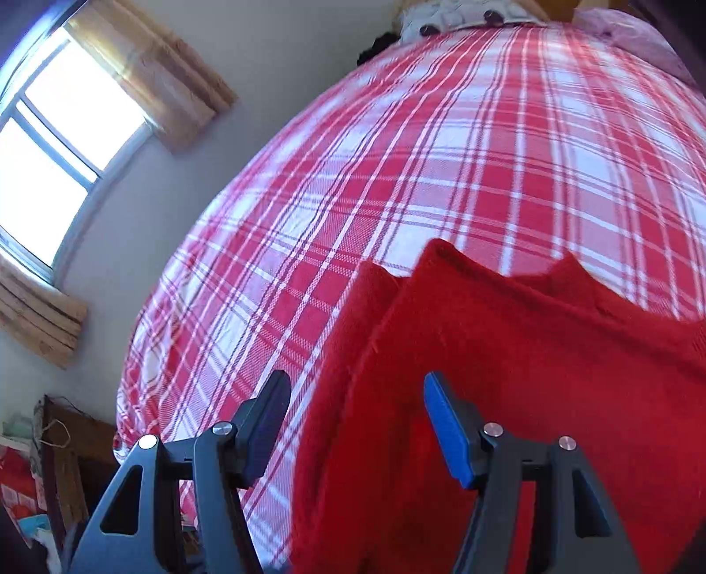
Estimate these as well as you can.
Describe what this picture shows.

A gripper's two dark fingers are over a piece of solid red fabric on a bed with a red-and-white plaid cover, in a room with a curtained window.

is the bedspread at pixel (397, 154) behind the spot at pixel (529, 375) depth-wise
(Y/N)

Y

Estimate how far the spot at pixel (529, 375) lies from the side wall at pixel (147, 202) in the physical scene. (Unit: mm) Number only.

1447

For the spot at (317, 280) and the side wall at pixel (147, 202), whose distance to the camera is larger?

side wall at pixel (147, 202)

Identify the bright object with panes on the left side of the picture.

It is a window with daylight coming through it.

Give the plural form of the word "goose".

Geese

